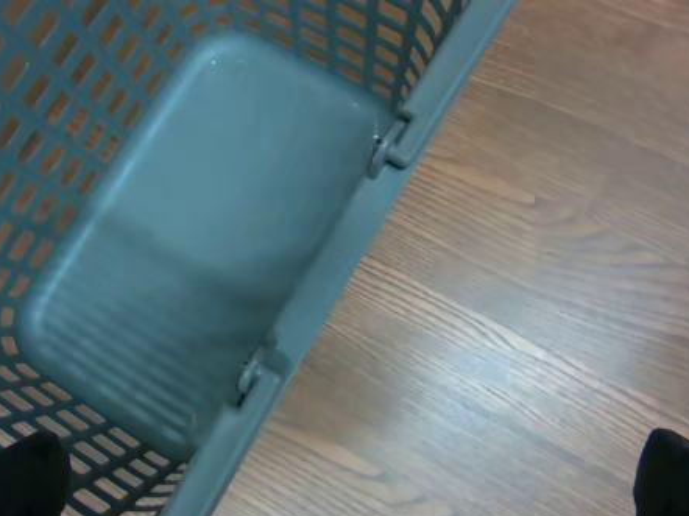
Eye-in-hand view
how far away is the basket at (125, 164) from the camera in this shot
Give it in centimeters.
=> 47.0 cm
Is the basket located on the left relative to the gripper in this image? Yes or no?
=> Yes
